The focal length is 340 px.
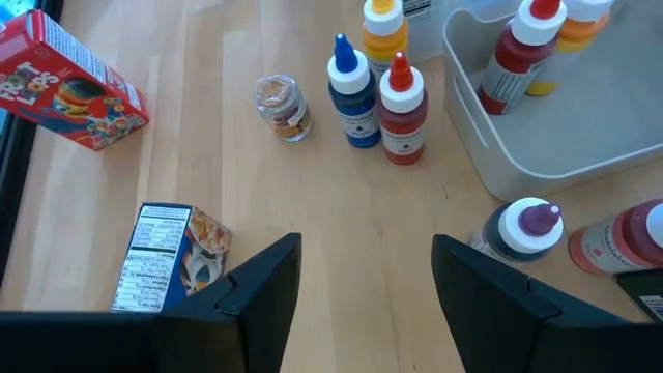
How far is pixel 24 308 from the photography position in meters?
0.321

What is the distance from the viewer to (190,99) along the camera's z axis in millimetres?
365

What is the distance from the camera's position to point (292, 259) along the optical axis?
0.090m

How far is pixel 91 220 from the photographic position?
339 mm

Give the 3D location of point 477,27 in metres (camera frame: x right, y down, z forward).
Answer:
(0.108, -0.123, 0.252)

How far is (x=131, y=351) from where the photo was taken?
0.119ft

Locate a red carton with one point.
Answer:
[67,84]

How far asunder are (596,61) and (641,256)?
0.628ft

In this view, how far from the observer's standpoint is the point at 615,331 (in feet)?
0.143

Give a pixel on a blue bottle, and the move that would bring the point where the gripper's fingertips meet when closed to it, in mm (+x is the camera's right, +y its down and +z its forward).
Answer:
(353, 98), offset (3, -83, 125)

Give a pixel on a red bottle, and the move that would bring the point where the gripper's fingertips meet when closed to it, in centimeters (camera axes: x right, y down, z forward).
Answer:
(402, 114), offset (3.4, -6.8, 11.0)

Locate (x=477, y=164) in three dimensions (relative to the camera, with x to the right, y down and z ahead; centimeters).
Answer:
(11.5, -2.1, 27.1)

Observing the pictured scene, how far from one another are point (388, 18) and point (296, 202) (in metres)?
0.165

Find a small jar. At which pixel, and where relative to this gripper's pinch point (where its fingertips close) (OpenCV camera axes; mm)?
(284,107), offset (-52, -87, 167)

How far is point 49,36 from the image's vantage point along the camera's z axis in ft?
0.870

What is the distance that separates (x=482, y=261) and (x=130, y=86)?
15.55 inches

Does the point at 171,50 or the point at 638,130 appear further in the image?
the point at 171,50

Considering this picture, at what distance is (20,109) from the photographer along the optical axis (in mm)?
291

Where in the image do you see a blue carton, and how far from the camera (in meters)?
[170, 254], 0.224 meters

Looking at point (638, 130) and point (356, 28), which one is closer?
point (638, 130)

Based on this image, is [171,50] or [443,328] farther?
[171,50]

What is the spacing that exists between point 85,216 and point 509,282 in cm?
40.0
